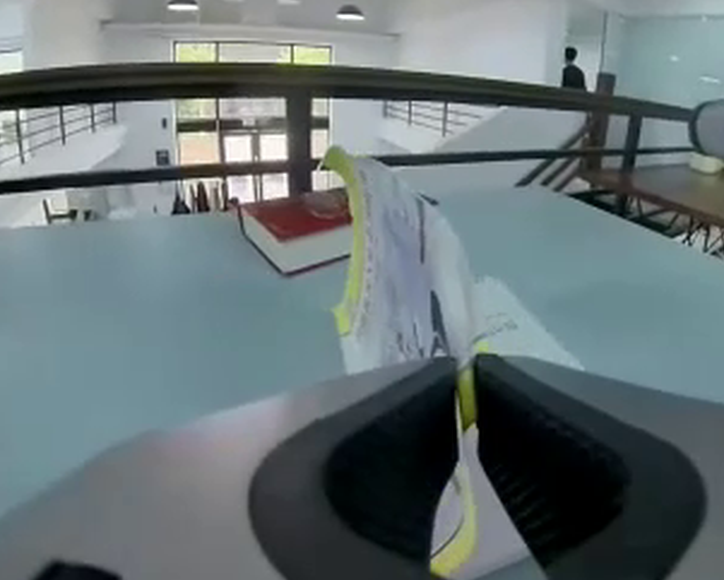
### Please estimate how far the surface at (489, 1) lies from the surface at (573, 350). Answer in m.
5.173

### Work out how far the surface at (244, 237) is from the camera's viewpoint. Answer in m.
0.596

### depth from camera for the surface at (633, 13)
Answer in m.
2.929

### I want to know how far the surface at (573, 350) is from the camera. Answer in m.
0.336

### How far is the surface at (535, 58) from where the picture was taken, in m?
3.361

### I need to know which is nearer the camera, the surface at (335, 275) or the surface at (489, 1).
surface at (335, 275)

